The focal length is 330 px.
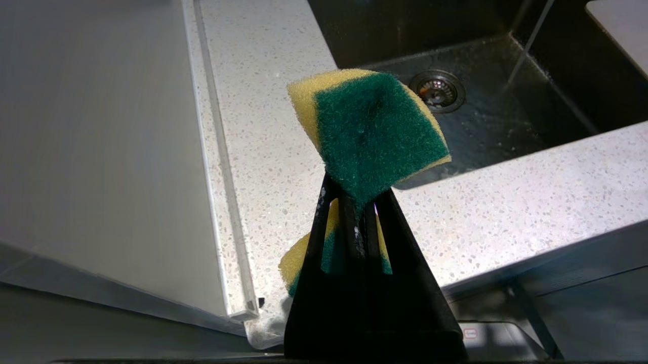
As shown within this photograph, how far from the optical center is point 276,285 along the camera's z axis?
0.961 feet

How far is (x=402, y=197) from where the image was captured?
32.6cm

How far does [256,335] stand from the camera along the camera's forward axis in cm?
27.8

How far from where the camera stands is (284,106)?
1.282ft
